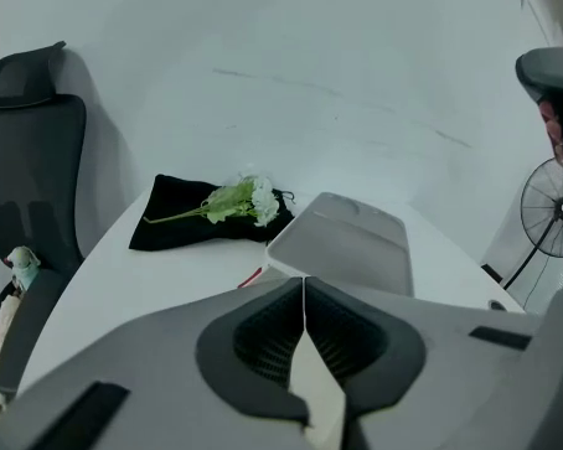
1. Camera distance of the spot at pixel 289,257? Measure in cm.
24.4 cm
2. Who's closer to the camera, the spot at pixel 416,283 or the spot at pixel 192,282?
The spot at pixel 192,282
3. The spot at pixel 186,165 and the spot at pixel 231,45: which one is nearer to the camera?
The spot at pixel 231,45
